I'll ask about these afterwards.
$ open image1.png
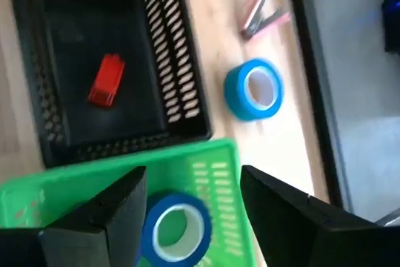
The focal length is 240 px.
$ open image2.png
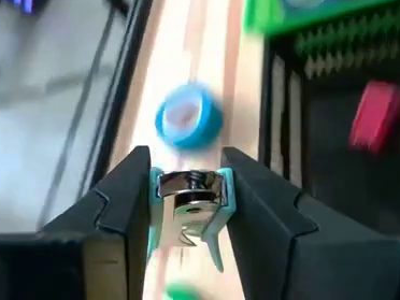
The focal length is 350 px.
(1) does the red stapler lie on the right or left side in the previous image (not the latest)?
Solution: left
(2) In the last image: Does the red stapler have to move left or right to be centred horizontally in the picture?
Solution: left
